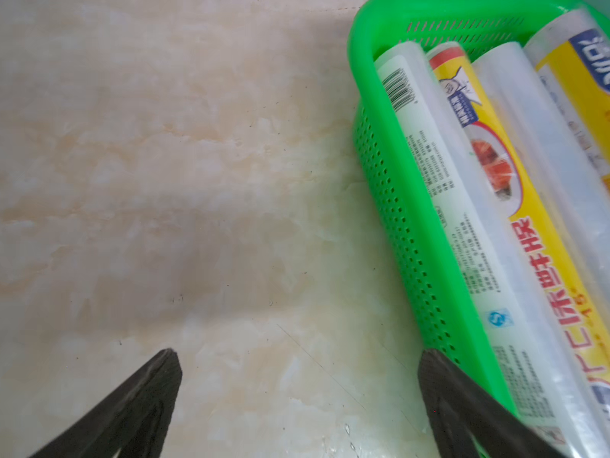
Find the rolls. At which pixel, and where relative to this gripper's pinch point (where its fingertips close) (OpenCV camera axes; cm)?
[490,222], offset (11.1, -5.1, 5.7)

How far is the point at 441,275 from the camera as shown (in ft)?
0.431

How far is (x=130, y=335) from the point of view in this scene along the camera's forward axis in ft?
0.560

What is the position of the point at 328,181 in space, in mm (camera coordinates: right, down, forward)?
(21, -41, 233)

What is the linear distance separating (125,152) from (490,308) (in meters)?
0.275

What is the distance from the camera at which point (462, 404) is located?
75 mm

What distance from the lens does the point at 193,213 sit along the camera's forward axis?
200 mm

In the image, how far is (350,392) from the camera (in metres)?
0.193

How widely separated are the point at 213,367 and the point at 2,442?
0.118 m

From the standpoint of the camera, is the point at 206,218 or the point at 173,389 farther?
the point at 206,218

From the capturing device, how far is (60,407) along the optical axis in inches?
6.04

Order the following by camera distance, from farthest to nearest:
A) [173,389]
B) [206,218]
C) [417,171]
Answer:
[206,218], [417,171], [173,389]

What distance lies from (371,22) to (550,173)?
0.511 feet

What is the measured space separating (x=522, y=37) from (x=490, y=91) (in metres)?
0.079

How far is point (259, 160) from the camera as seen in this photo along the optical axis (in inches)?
8.79

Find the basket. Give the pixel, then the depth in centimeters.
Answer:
(387,207), 20.1 centimeters

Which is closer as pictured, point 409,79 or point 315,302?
point 409,79

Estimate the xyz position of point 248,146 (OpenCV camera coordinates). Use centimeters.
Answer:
(-5.1, -6.9, 22.4)

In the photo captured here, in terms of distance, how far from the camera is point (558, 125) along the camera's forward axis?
18.2cm
